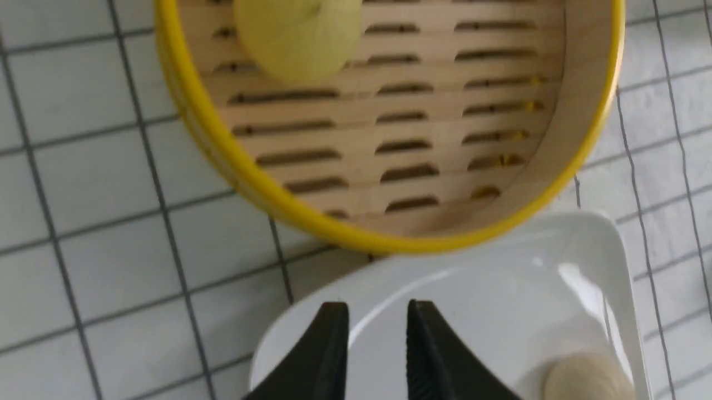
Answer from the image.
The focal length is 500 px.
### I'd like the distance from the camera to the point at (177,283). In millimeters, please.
I'd estimate 250 mm.

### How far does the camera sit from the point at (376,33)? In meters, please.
I'd say 0.255 m.

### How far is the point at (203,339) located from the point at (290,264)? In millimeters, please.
I'd say 57 mm.

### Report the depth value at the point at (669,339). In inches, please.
14.4 in from the camera.

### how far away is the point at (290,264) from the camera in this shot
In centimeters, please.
Close to 26.8 cm.

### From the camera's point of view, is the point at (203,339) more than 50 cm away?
No.

